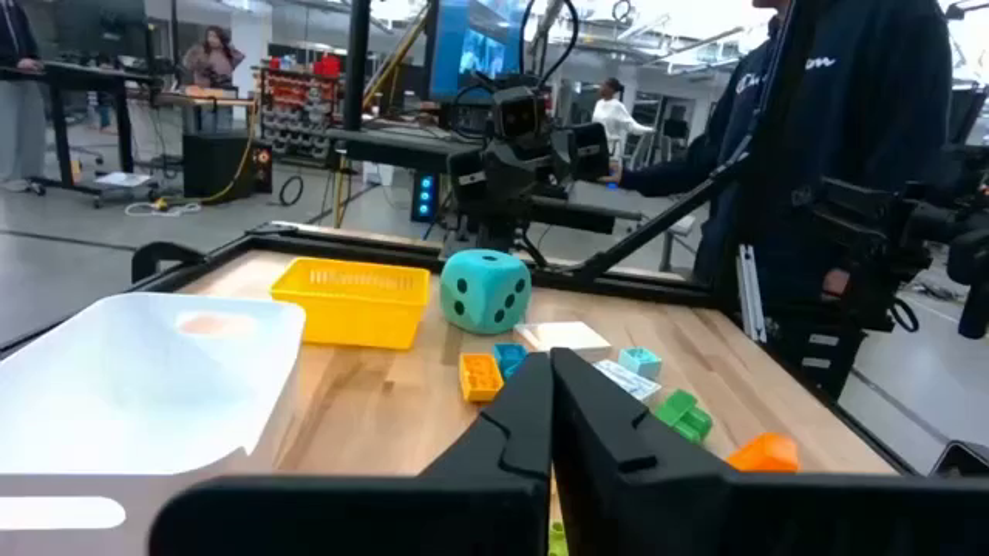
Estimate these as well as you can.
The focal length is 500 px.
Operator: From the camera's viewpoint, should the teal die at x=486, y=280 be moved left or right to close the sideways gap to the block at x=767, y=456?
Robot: Right
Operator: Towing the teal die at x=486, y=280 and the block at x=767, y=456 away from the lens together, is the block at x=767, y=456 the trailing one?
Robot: Yes
